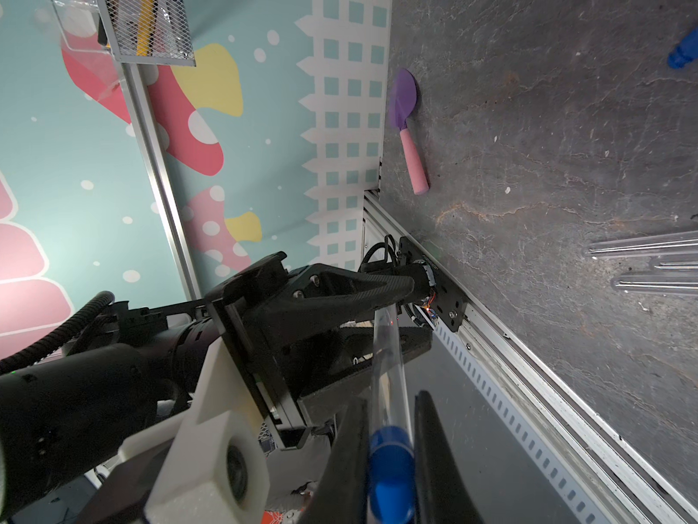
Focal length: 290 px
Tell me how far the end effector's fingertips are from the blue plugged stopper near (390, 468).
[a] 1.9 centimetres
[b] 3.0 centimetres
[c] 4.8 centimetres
b
